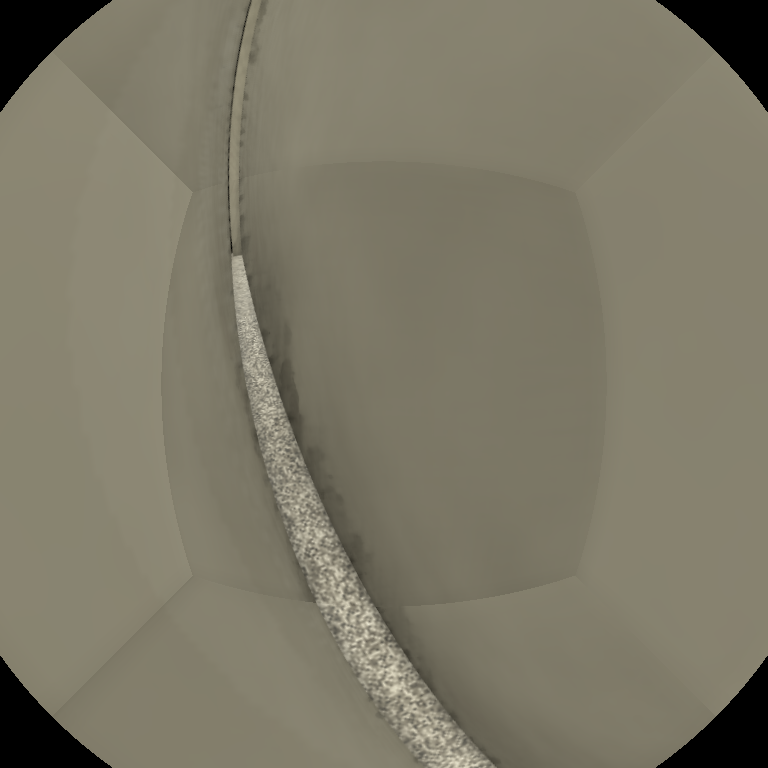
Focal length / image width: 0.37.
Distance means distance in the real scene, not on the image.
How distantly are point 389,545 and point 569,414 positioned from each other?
10.42 inches

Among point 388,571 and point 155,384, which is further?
point 388,571

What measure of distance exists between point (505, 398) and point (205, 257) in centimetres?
36.4

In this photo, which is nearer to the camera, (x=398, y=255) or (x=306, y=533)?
(x=398, y=255)

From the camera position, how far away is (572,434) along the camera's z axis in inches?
2.98

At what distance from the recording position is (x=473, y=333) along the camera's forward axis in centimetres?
10.7

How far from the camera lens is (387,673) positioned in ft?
1.25

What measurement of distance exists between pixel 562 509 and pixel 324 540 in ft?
2.26

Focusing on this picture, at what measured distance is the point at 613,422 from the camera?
62 mm

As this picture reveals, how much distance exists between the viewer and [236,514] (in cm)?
15.6

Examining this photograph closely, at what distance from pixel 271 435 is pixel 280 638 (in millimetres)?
833

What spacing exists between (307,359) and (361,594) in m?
0.55

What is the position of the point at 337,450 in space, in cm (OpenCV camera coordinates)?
(-6.2, 8.8, 36.6)

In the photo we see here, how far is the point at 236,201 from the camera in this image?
2.21 meters

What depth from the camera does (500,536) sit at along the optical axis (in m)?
0.12

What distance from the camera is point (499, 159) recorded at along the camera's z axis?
0.07 meters

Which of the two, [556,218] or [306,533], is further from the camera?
[306,533]

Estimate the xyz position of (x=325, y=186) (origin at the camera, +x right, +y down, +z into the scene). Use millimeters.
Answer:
(-51, -172, 201)

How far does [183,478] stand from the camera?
0.09m

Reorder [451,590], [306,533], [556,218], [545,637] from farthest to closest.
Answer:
[306,533], [451,590], [545,637], [556,218]

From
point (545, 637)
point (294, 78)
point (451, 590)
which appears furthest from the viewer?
point (294, 78)

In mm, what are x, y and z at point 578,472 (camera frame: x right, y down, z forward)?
(64, 29, 75)

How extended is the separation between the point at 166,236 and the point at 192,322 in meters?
0.08
